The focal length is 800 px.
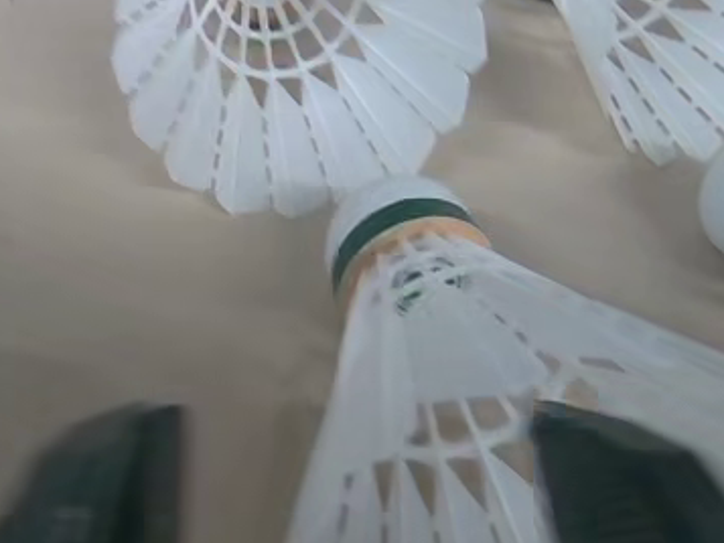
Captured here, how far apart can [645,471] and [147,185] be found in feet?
0.395

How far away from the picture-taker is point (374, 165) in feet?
0.559

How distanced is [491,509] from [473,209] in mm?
82

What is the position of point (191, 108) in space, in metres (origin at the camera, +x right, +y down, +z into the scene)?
(-0.035, -0.033, 0.164)

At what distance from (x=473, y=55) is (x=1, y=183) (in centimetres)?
10.0

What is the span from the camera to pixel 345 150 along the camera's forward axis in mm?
169

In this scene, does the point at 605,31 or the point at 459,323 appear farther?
the point at 605,31

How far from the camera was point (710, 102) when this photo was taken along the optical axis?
0.608 ft

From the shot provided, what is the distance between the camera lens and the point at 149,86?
0.529ft

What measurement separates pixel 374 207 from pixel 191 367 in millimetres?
45

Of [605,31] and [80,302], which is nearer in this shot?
[80,302]

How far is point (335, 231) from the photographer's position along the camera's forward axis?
0.153 metres

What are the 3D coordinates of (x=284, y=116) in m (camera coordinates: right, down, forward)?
(-0.016, -0.032, 0.168)

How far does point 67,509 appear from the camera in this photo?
6.5 cm

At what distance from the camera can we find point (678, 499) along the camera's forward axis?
0.073 m

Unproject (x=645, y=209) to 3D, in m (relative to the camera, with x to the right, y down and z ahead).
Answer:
(0.062, -0.013, 0.185)

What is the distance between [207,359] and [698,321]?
0.099 m

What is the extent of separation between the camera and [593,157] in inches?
7.65

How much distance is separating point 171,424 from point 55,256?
0.070 m

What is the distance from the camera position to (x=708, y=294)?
6.73 inches
